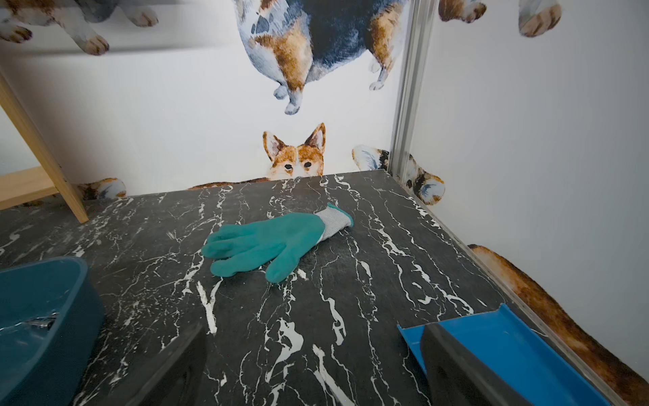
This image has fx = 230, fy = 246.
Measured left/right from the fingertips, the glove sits 4.9 cm left.
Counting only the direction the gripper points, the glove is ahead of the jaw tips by 21.5 cm.
